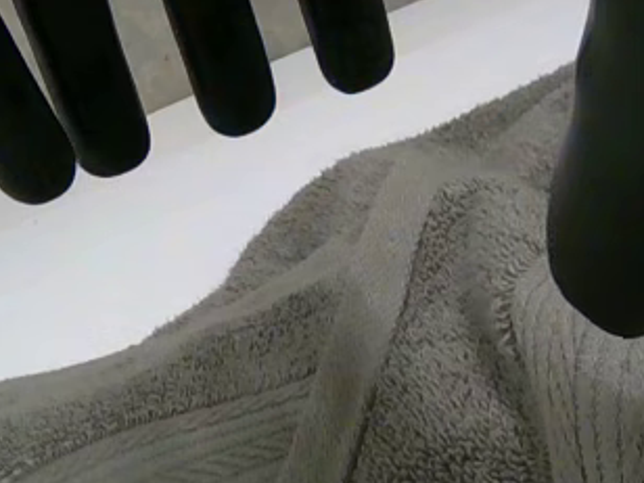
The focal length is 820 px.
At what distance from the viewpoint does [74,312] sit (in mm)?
356

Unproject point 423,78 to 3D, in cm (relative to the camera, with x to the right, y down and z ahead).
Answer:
(6.3, -10.2, 51.4)

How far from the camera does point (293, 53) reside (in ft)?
2.40

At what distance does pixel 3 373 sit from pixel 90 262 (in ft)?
0.30

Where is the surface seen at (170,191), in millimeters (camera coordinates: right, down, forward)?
(-88, -29, 470)

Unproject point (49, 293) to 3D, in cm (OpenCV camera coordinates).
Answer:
(-13.0, 2.5, 38.5)

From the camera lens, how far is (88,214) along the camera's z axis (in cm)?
47.9

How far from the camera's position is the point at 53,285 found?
0.40 m

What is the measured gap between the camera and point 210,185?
45.5 cm

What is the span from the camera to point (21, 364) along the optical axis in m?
0.33

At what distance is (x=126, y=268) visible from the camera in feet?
1.26

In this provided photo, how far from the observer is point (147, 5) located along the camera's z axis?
2.202ft

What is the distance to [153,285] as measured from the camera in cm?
35.7
